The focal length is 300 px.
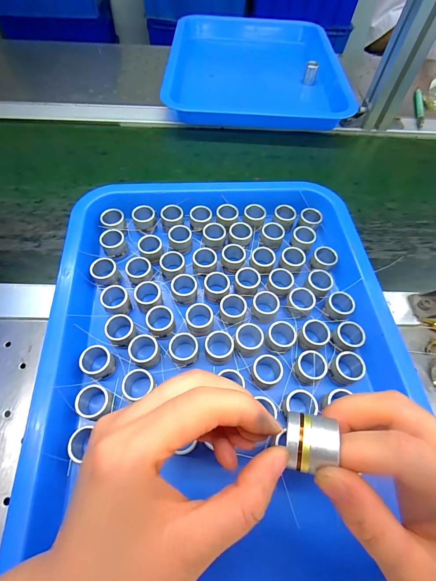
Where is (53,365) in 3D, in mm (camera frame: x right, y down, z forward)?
(-130, 59, 233)

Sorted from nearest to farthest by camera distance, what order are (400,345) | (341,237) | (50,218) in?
(400,345) → (341,237) → (50,218)

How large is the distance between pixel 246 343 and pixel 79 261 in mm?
179

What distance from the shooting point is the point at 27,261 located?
328 mm

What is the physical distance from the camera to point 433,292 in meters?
0.31

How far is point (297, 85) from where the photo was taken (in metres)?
0.56

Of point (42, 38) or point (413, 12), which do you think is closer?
point (413, 12)

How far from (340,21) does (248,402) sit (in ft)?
5.80

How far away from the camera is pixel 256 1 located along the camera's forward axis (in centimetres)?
129.9

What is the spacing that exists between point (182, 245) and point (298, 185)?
6.08 inches

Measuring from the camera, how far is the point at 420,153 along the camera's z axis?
1.513 feet

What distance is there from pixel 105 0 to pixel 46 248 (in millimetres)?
1762

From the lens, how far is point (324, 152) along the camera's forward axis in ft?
1.54

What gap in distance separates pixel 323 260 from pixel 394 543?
9.54 inches

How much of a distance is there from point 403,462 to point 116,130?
1.716 ft

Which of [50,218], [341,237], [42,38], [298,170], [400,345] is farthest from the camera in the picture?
[42,38]

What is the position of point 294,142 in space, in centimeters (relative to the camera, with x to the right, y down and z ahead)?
(12.5, -24.1, 48.2)

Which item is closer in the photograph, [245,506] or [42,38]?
[245,506]

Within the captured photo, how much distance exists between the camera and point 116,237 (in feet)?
1.03

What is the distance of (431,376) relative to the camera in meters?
0.28

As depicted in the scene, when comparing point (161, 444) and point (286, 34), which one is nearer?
point (161, 444)

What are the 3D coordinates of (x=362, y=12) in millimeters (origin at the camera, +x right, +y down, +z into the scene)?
(614, -1185, 1263)

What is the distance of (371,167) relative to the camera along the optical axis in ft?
1.46
